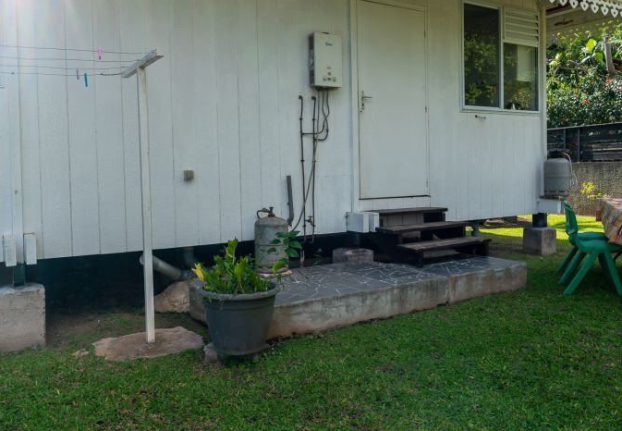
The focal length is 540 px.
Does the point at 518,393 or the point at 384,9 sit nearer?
the point at 518,393

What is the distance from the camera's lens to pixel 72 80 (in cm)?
383

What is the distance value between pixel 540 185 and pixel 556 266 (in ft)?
3.84

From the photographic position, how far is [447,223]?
205 inches

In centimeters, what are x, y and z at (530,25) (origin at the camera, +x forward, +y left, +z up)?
(621, -260, 224)

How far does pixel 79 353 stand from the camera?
11.2ft

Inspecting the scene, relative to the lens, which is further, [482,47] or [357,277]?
[482,47]

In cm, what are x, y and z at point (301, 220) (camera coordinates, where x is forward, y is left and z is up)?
(487, 8, -3)

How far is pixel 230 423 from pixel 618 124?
9686 mm

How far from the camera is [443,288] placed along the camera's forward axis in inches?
171

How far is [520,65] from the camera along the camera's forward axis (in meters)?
6.23

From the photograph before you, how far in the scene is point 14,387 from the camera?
293 centimetres

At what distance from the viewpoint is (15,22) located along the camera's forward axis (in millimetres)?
3612

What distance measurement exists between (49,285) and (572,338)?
4051mm

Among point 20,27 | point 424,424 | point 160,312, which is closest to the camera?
point 424,424

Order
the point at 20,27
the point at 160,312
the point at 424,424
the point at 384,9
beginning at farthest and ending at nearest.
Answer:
the point at 384,9
the point at 160,312
the point at 20,27
the point at 424,424

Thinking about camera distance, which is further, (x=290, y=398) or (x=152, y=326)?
(x=152, y=326)

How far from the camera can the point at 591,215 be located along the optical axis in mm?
10069

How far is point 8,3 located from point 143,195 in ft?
5.27

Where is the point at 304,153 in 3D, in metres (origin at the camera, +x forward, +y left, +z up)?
(4.87, 0.05, 0.56)

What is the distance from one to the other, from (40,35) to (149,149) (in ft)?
3.47

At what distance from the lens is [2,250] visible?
12.0ft

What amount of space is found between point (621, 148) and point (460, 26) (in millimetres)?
5795
